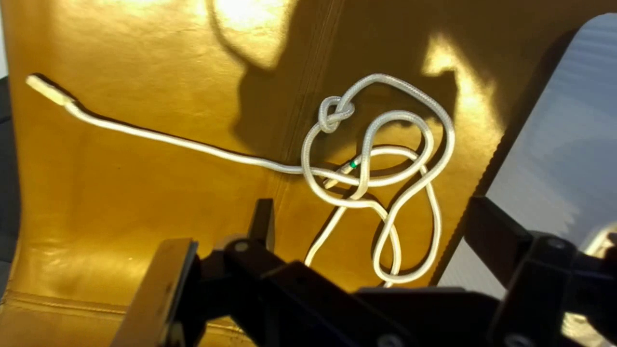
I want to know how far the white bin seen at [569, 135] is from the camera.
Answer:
About 20.1 centimetres.
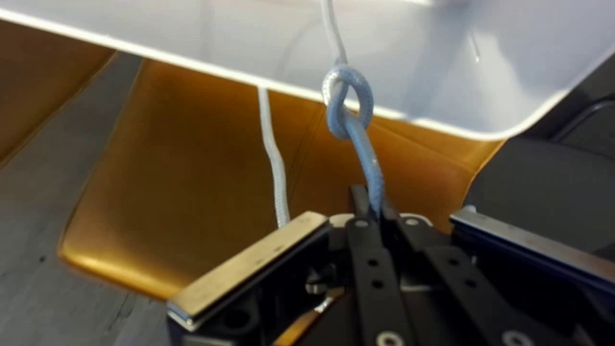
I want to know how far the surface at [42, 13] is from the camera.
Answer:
About 21.0 centimetres.
